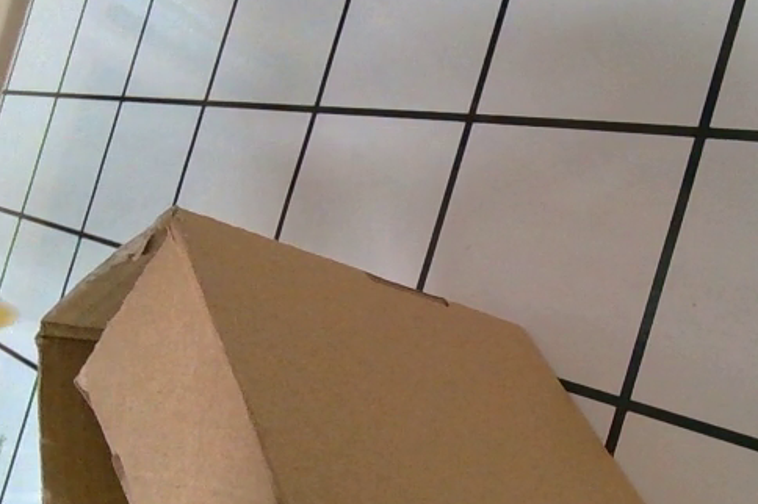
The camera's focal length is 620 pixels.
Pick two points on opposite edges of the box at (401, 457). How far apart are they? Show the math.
Physical span ≈ 15.8 cm
Endpoints: (44, 457), (606, 457)
Span in pixels = 606 - 44 = 562 px
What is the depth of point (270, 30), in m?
0.357
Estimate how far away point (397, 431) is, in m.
0.124
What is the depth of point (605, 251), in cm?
23.0
